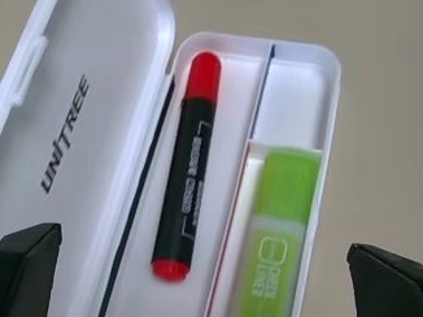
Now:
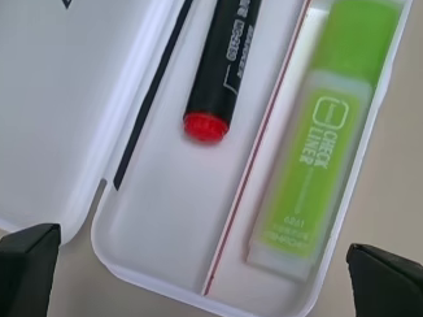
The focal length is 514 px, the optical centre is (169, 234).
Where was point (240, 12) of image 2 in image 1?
[190, 171]
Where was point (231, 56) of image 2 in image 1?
[186, 209]
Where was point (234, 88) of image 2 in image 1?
[191, 235]
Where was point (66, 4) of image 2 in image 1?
[47, 191]
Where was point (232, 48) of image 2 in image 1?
[186, 202]
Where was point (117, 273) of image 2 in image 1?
out of view
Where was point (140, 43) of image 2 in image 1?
[110, 204]
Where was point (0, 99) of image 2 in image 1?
out of view
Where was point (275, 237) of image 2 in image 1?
out of view
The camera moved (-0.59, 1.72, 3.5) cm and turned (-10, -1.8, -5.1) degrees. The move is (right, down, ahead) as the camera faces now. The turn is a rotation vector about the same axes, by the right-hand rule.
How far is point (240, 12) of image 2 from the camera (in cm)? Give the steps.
Match in image 1: (190, 171)
Lens distortion: small
Without the rotation = (190, 171) rotated by (10, 1.8, 5.1) degrees = (217, 80)
Disparity in y = 80 - 12 = 68 px
Pixels from centre = 80 - 234 = -154 px
Depth = (focal length * move down - pixels from centre * move ahead) / disparity = (514 * 1.72 - (-154) * 3.5) / 68 = (884.08 - (-539)) / 68 = 1423.08 / 68 = 20.9 cm
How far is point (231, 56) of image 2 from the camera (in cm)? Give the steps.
Match in image 1: (186, 209)
Lens distortion: small
Without the rotation = (186, 209) rotated by (10, 1.8, 5.1) degrees = (209, 120)
Disparity in y = 120 - 56 = 64 px
Pixels from centre = 120 - 234 = -114 px
Depth = (focal length * move down - pixels from centre * move ahead) / disparity = (514 * 1.72 - (-114) * 3.5) / 64 = (884.08 - (-399)) / 64 = 1283.08 / 64 = 20.0 cm
